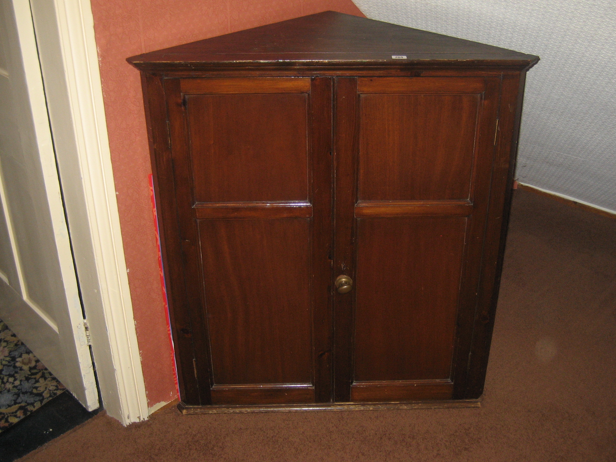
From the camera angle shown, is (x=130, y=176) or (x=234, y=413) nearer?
(x=130, y=176)

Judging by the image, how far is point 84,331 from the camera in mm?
1940

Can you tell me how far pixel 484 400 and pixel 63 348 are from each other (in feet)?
4.89

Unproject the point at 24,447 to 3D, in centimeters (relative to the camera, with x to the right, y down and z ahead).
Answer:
(-92, 70, 193)

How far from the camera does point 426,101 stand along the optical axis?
1.56 m

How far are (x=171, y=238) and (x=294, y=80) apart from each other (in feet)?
1.93

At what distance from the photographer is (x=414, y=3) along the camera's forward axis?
1.81 m

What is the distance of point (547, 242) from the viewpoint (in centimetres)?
311

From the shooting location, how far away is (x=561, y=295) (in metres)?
2.70

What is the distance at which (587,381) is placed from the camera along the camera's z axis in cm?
220

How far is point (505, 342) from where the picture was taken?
95.1 inches

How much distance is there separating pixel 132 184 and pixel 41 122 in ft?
0.95

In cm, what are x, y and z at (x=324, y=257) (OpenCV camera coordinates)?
(5, 8, 177)

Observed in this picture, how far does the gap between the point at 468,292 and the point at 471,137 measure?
0.51 meters

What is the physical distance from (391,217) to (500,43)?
2.12 feet

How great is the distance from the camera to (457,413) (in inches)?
80.4

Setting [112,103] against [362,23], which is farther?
[362,23]

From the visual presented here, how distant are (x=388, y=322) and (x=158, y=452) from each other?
86 centimetres

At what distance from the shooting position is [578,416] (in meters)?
2.04

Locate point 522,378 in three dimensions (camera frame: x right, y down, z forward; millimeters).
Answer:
(806, 555, 2210)
